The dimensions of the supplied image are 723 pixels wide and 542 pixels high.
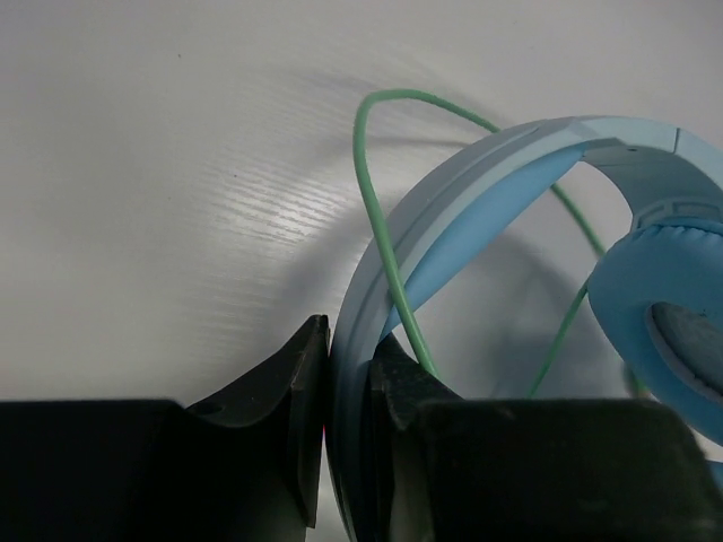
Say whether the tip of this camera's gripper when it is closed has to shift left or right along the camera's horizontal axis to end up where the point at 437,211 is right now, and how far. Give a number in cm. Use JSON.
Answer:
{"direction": "right", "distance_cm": 2.4}

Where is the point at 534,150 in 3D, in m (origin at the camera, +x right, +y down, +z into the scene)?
(0.045, -0.033, 0.116)

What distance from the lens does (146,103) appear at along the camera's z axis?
0.161m

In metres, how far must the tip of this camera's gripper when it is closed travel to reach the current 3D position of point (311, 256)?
0.044

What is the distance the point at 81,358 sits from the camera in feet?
0.484

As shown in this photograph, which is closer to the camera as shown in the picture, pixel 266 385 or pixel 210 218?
pixel 266 385

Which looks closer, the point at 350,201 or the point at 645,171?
the point at 645,171

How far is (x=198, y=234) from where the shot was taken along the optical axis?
0.543ft

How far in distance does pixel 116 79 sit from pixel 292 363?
13.0cm

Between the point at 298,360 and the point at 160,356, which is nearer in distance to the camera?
the point at 298,360

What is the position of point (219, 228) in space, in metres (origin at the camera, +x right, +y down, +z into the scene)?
(-0.055, -0.019, 0.169)

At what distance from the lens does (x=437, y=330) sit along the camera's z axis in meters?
0.204

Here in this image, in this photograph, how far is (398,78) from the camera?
0.674 feet

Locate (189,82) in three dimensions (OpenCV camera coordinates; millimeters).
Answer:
(-67, -74, 168)

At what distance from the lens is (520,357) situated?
222 millimetres

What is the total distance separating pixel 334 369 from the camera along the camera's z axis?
11.2 cm

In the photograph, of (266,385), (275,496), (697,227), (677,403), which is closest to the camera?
(275,496)

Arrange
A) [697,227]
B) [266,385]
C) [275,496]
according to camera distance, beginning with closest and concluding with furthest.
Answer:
[275,496]
[266,385]
[697,227]

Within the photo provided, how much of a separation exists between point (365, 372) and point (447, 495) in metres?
0.078

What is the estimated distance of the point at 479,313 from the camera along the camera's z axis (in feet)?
0.703

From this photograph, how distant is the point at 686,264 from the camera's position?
5.75 inches

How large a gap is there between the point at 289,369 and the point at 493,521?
0.073 meters

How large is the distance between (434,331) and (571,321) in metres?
0.083

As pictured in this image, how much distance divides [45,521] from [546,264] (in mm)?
237

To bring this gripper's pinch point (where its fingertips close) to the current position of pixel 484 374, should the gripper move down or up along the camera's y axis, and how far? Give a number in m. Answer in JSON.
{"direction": "down", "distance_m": 0.030}

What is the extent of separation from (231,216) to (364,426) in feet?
0.329

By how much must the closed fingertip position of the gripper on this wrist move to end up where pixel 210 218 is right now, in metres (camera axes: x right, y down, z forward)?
(-0.053, -0.039, 0.018)
